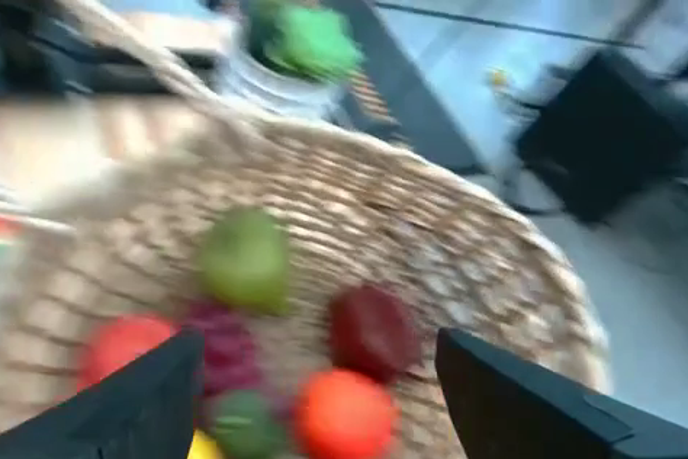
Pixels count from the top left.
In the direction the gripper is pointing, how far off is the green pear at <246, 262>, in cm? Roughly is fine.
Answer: 23 cm.
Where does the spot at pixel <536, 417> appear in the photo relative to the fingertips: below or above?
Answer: Below.
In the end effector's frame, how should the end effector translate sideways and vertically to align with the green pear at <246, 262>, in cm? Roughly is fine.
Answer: Left 4 cm, down 6 cm.
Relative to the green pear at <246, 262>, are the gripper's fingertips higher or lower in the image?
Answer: Lower.
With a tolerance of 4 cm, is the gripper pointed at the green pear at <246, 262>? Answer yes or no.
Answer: No.
